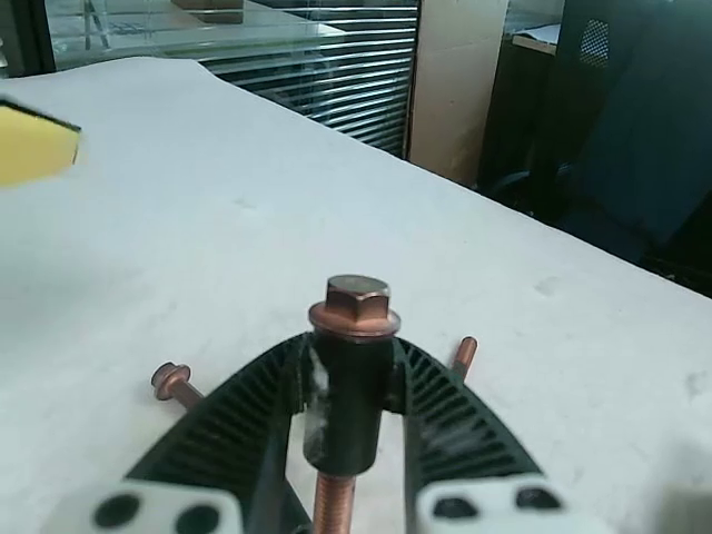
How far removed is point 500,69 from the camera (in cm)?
130.5

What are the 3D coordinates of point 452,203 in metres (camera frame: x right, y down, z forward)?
(0.080, -0.060, 0.469)

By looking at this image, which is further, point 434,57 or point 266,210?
point 434,57

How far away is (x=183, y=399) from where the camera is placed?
238 mm

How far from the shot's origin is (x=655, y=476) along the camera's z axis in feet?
0.826

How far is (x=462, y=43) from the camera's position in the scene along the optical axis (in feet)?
3.667

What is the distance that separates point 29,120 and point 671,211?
44.9 cm

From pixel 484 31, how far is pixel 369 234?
973 mm

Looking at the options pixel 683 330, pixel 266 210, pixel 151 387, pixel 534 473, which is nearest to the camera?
pixel 534 473

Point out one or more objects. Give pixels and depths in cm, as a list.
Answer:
- black sleeve (347, 411): 10.9 cm

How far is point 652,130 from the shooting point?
40.7 centimetres

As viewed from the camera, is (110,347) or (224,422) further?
(110,347)

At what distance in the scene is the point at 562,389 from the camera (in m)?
0.290

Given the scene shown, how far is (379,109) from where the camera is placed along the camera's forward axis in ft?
3.545

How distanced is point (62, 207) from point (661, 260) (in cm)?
50.8

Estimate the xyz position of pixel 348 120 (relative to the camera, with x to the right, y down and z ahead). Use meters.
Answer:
(-0.037, -0.300, 1.026)

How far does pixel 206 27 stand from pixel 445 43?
50.8 cm

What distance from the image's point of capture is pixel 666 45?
0.389 m
